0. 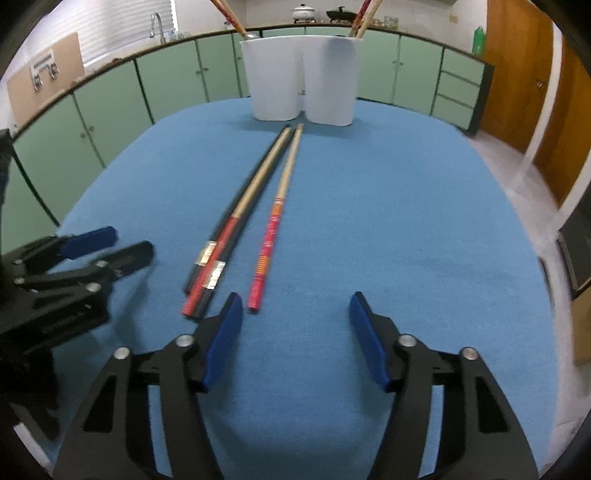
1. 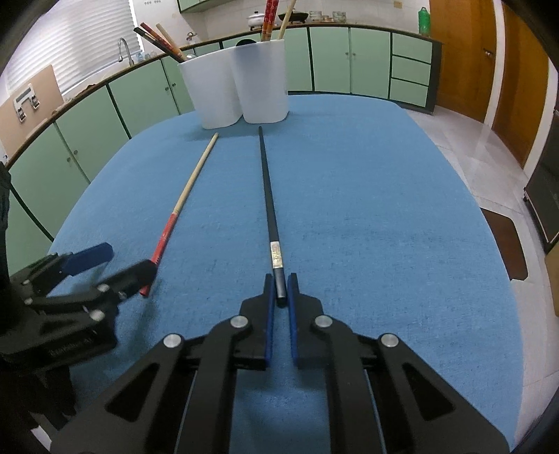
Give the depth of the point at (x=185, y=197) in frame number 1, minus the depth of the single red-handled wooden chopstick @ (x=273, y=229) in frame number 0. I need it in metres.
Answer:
0.040 meters
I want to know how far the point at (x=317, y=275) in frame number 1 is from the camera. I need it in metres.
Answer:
0.138 meters
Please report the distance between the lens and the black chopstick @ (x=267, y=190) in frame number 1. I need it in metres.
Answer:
0.188 meters
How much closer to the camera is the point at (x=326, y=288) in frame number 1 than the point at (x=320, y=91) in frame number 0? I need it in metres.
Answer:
0.100 meters
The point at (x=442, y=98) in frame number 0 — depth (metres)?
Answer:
1.308 meters
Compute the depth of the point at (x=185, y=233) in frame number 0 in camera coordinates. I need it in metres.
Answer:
0.171 meters
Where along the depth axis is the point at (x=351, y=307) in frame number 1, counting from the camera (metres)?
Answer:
0.121 meters
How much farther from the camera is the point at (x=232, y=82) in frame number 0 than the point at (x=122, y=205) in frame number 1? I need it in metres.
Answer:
1.311 meters
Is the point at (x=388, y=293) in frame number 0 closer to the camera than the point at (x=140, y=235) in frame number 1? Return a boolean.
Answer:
True
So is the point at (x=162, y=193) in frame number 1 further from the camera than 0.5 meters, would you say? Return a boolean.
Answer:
False
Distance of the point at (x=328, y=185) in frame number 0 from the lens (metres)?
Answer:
0.197 meters
